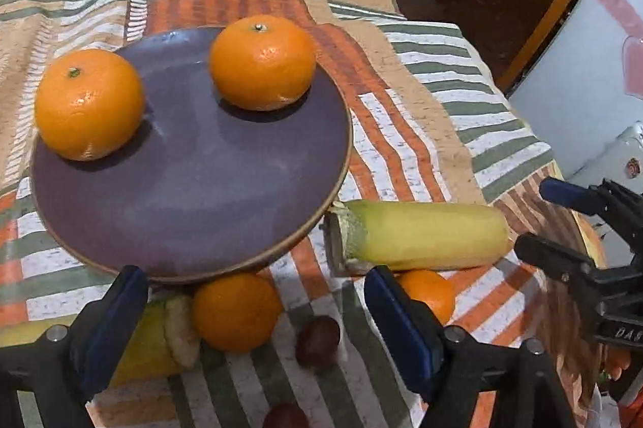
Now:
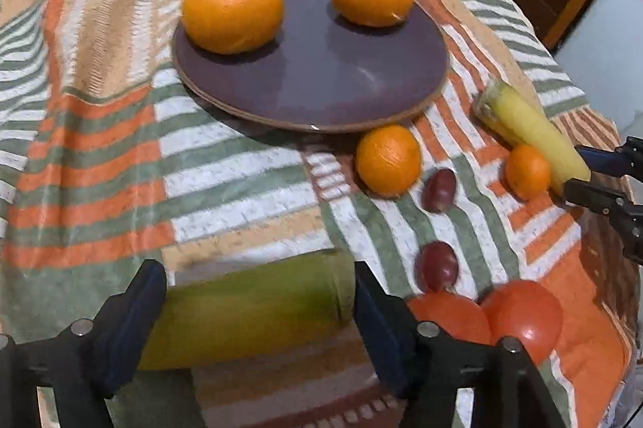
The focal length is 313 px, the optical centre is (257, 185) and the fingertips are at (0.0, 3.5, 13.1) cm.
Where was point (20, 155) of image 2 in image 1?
out of view
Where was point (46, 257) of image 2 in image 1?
out of view
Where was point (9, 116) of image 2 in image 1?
out of view
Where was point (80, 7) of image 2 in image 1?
out of view
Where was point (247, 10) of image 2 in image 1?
[88, 114]
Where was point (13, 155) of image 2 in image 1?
out of view
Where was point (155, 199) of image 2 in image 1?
[18, 320]
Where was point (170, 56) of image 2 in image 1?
[32, 159]
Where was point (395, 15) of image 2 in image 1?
[283, 97]
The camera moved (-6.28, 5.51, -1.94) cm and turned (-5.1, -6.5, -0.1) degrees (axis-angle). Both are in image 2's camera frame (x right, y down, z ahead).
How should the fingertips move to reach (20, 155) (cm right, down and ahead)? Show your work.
In image 1: out of view, so can't triangulate
Depth ≈ 16.3 cm
Right of the camera ≈ -15.7 cm
Down from the camera ≈ -2.0 cm
From the fingertips = (right, down, depth) - fingertips = (-15.7, -2.0, 16.3) - (0.0, 3.5, 13.1) = (-15.7, -5.5, 3.2) cm
Would closing now pinch that exact spot? no
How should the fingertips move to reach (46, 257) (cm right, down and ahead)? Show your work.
In image 1: out of view, so can't triangulate
Depth ≈ 14.4 cm
Right of the camera ≈ -12.0 cm
Down from the camera ≈ 4.1 cm
From the fingertips = (right, down, depth) - fingertips = (-12.0, 4.1, 14.4) - (0.0, 3.5, 13.1) = (-12.0, 0.6, 1.3) cm
Would closing now pinch that exact spot? no
